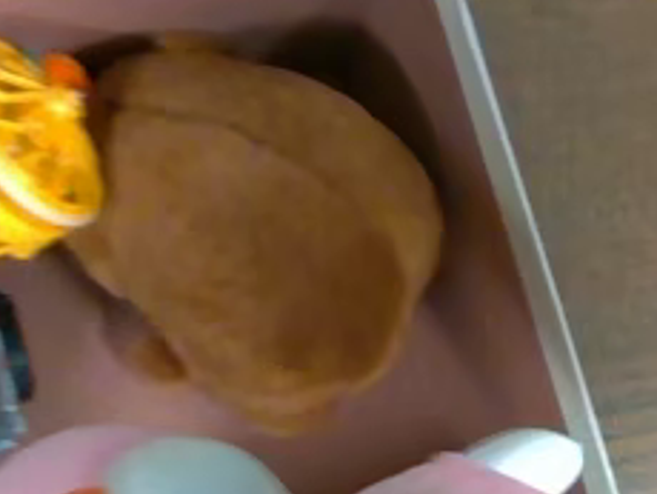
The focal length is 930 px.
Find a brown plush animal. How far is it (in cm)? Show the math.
Location: (264, 238)
Edges: (103, 161), (409, 314)
Size in pixels = sqrt((409 - 103)^2 + (314 - 161)^2) = 342 px
Physical size ≈ 8.7 cm
Distance from the camera = focal length * physical size / size in pixels = 930 * 8.7 / 342 = 23.7 cm
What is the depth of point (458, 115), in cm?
24.4
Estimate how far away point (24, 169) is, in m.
0.211
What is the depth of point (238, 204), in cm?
22.7
